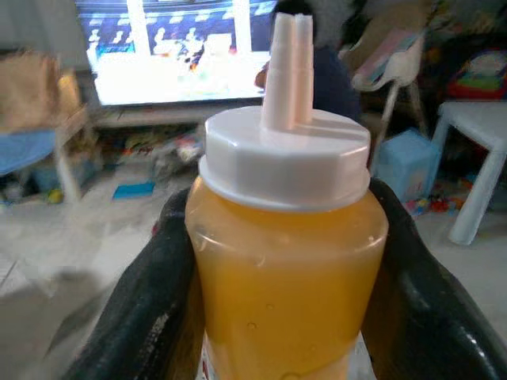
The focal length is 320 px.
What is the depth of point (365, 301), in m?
0.069
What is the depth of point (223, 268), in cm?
6.1
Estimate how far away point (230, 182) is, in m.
0.061
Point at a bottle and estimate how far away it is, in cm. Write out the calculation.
Location: (286, 222)
Opposite edges: (185, 218), (367, 187)
Apparent span = √((367 - 185)² + (218 - 187)²) = 185 px
Real span ≈ 3.8 cm
Distance = focal length × real span / apparent span = 320 × 3.8 / 185 = 6.6 cm
